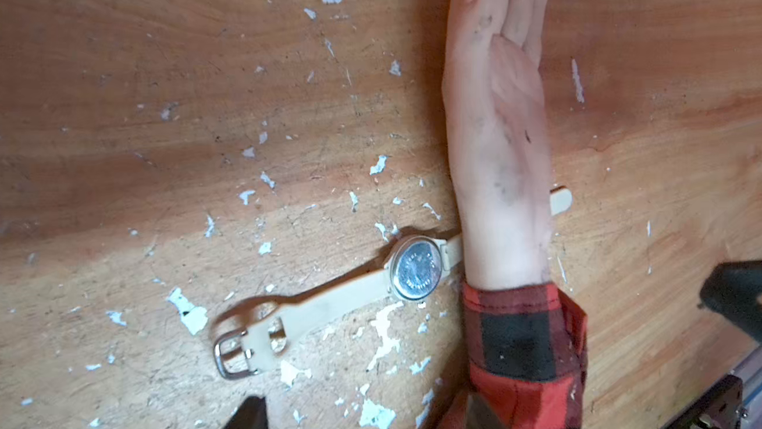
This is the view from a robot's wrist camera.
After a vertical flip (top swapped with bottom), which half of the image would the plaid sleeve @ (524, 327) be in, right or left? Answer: Right
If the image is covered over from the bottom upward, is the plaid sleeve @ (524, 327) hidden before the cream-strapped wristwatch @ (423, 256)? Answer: Yes
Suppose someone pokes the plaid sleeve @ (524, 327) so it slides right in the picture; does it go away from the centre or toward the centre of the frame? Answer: Away from the centre
